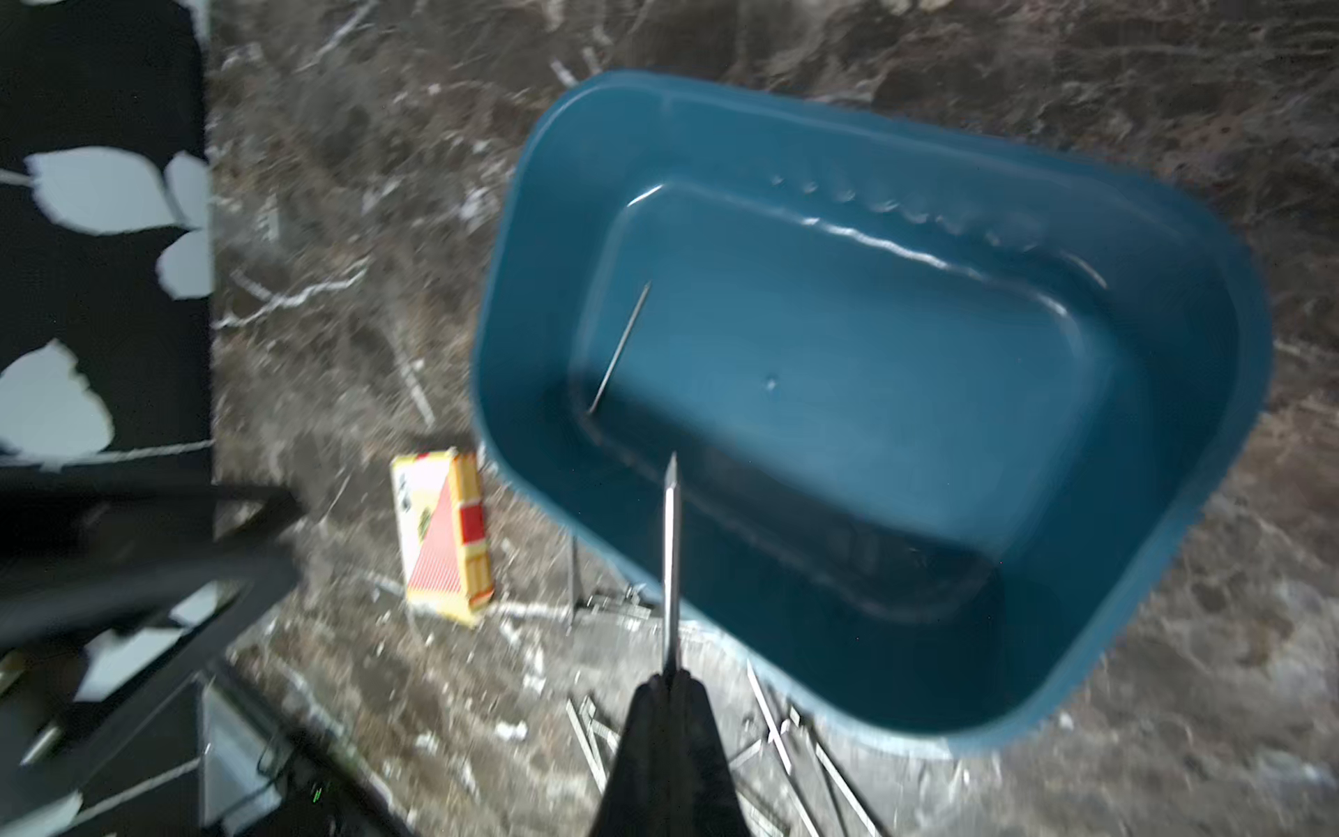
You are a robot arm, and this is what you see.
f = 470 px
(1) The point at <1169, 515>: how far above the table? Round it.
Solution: 7 centimetres
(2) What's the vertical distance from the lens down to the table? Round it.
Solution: 22 centimetres
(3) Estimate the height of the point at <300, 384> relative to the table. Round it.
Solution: 0 centimetres
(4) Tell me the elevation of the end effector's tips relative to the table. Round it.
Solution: 14 centimetres
